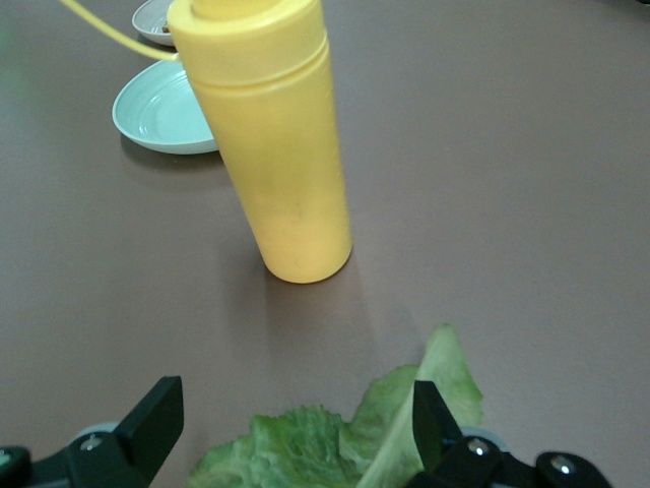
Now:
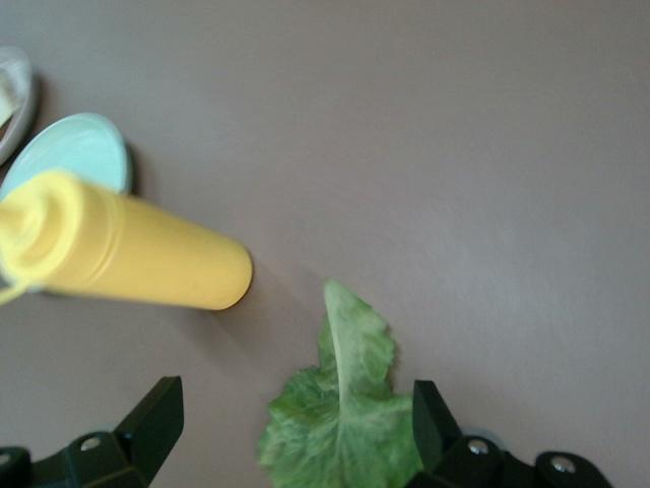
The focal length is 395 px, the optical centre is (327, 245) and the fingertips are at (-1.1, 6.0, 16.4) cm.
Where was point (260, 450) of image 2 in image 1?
[203, 464]
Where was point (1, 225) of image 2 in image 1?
out of view
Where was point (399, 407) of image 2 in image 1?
out of view
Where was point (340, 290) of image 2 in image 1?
[453, 348]
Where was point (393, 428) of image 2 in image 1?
out of view
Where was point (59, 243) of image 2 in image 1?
[258, 15]
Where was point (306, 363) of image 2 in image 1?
[333, 404]
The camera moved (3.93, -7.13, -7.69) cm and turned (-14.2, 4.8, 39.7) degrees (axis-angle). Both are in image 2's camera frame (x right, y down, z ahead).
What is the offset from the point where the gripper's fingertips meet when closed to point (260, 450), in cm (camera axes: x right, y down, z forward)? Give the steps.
Match in image 1: (203, 464)
Lens distortion: small
With the camera's turn undone = (203, 464) rotated by (14.2, -4.8, -39.7) degrees = (308, 392)
Parallax in y = 392 − 450 = -58 px
Pixels from centre = 392 − 245 = 147 px
Depth = (focal length × move down − pixels from centre × move ahead) / parallax = (395 × (-7.13) − 147 × (-7.69)) / (-58) = (-2816.35 − (-1130.43)) / (-58) = -1685.92 / (-58) = 29.1 cm
Right of the camera ≈ -5.0 cm
Down from the camera ≈ 15.3 cm
Offset = (right, down, depth) − fingertips = (-5.0, 15.3, 29.1) − (-1.1, 6.0, 16.4) = (-3.9, 9.3, 12.7) cm
Is that point where the fingertips would close? no
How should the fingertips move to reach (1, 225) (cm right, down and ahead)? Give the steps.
Match in image 1: out of view, so can't triangulate
Depth ≈ 19.4 cm
Right of the camera ≈ -16.2 cm
Down from the camera ≈ -1.0 cm
Offset = (right, down, depth) − fingertips = (-16.2, -1.0, 19.4) − (-1.1, 6.0, 16.4) = (-15.1, -7.0, 3.0) cm
Is that point where the fingertips would close? no
